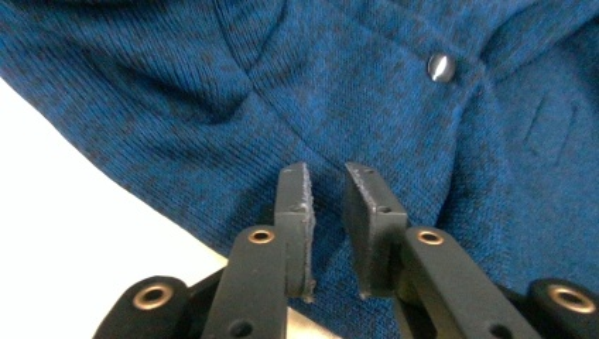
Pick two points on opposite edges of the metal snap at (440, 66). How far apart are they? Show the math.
True size ≈ 1.4 cm
Edge pixels: (440, 54), (440, 81)
Apparent size = 81 - 54 = 27 px
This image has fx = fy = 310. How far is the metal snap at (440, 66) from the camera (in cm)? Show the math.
Distance = focal length × true size / apparent size = 310 × 1.4 / 27 = 16.1 cm
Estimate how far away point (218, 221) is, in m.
0.101
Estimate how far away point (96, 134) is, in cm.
9.9
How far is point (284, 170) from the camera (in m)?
0.101
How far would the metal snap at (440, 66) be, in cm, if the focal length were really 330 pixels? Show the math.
Distance = focal length × true size / apparent size = 330 × 1.4 / 27 = 17.1 cm
